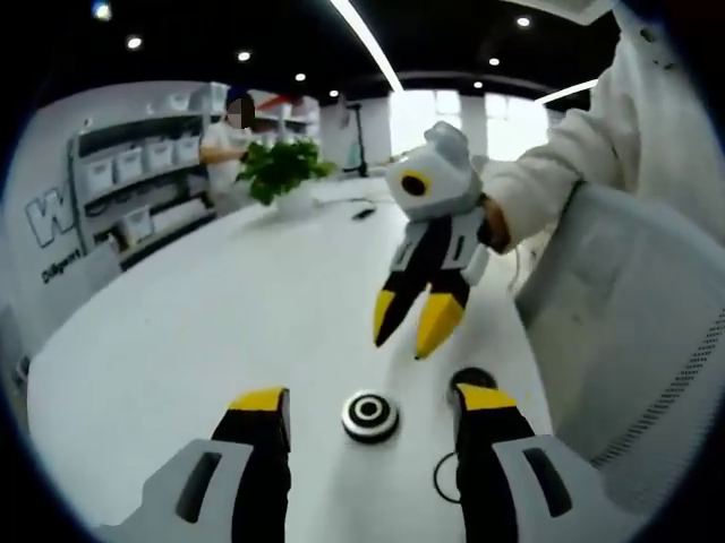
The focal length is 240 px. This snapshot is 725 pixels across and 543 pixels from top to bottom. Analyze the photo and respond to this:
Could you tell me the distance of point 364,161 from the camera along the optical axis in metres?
2.09

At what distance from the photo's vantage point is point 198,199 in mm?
2069

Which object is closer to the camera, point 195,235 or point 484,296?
point 484,296

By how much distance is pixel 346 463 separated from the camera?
0.14m

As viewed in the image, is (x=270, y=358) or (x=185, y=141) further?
(x=185, y=141)

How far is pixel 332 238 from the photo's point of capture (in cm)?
56.6

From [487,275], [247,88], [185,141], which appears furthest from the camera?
[247,88]

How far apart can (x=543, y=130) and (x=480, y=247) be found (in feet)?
18.27

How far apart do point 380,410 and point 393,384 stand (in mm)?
45

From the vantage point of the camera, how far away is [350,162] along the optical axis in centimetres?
202.7

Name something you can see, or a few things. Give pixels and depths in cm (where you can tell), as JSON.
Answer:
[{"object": "person", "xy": [221, 141]}, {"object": "wheel", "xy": [372, 415], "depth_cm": 15.3}]

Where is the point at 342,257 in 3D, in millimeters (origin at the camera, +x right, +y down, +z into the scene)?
(-48, -41, 458)

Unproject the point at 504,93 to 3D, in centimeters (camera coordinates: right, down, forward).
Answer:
(278.4, -378.7, 322.3)

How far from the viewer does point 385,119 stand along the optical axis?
165.92 inches

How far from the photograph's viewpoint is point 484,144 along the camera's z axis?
3.92 m

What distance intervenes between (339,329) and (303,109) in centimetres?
446.7

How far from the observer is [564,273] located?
0.22 metres

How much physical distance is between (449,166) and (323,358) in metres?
0.21
